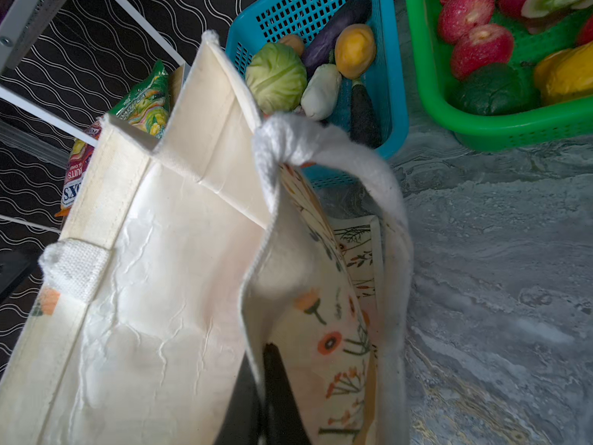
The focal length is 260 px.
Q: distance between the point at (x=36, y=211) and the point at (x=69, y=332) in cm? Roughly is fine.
around 75 cm
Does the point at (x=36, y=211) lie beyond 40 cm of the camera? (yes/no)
yes
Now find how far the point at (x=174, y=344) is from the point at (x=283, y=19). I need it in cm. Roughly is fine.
around 51 cm
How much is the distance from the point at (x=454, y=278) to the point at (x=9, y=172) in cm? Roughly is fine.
around 99 cm
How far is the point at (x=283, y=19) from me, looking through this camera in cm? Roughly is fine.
around 45 cm
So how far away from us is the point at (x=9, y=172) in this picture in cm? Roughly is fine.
around 58 cm
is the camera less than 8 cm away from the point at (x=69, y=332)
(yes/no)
no
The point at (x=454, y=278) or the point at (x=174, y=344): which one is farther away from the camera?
the point at (x=454, y=278)
